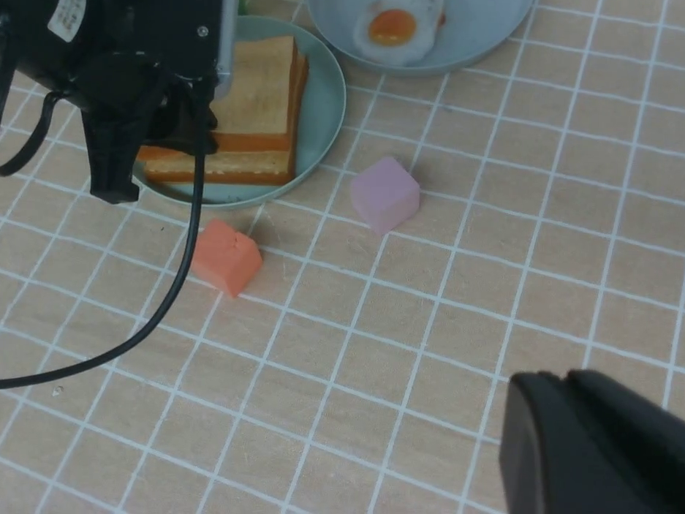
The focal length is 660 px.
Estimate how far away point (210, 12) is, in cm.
36.0
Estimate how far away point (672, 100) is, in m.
0.49
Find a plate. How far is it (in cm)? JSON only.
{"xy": [324, 92], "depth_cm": 52.9}
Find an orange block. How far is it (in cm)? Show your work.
Position in the image: (227, 257)
Opposite edges: (197, 241), (253, 275)
Size in pixels = sqrt((253 - 197)^2 + (275 - 241)^2) = 66 px
Physical size ≈ 4.5 cm
Depth = focal length * physical size / size in pixels = 660 * 4.5 / 66 = 45.0 cm
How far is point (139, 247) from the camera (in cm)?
49.9
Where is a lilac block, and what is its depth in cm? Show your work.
Position in the image: (386, 189)
Opposite edges: (366, 169), (404, 220)
Size in pixels = sqrt((404 - 366)^2 + (220 - 169)^2) = 64 px
Physical size ≈ 4.5 cm
Depth = focal length * physical size / size in pixels = 660 * 4.5 / 64 = 46.4 cm
